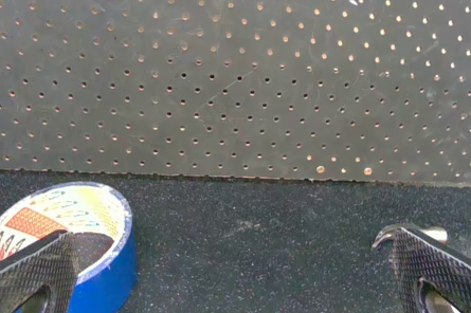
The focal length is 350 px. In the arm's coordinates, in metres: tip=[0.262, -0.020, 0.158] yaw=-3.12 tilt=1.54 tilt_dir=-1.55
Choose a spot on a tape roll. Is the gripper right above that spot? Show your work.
Tape roll: pixel (80, 207)
Going straight down, the gripper lands: below the image
Gap right in the image ~ -0.111 m
Gap up in the image ~ 0.127 m
Image right, in the arm's axes = (cos(yaw), sin(yaw)) = (cos(-3.12), sin(-3.12)) = (-1.000, -0.022)
Image up, in the arm's axes = (-sin(yaw), cos(yaw)) = (0.022, -1.000)
Move = gap right * image right + gap up * image up = -0.111 * (-1.000, -0.022) + 0.127 * (0.022, -1.000) = (0.114, -0.125) m
New position = tip + move = (0.262, -0.020) + (0.114, -0.125) = (0.376, -0.145) m
Distance to move = sqrt(0.114**2 + (-0.125)**2) = 0.169 m
Lined up (within 0.02 m)? 0.169 >= 0.02, so no
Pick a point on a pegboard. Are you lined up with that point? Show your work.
Pegboard: pixel (329, 56)
Going straight down, the gripper lands: below the image
Gap right in the image ~ 0.084 m
Gap up in the image ~ 0.238 m
Image right, in the arm's axes = (cos(yaw), sin(yaw)) = (cos(-3.12), sin(-3.12)) = (-1.000, -0.022)
Image up, in the arm's axes = (-sin(yaw), cos(yaw)) = (0.022, -1.000)
Move = gap right * image right + gap up * image up = 0.084 * (-1.000, -0.022) + 0.238 * (0.022, -1.000) = (-0.079, -0.240) m
New position = tip + move = (0.262, -0.020) + (-0.079, -0.240) = (0.183, -0.260) m
Distance to move = sqrt((-0.079)**2 + (-0.240)**2) = 0.253 m
Lined up (within 0.02 m)? 0.253 >= 0.02, so no
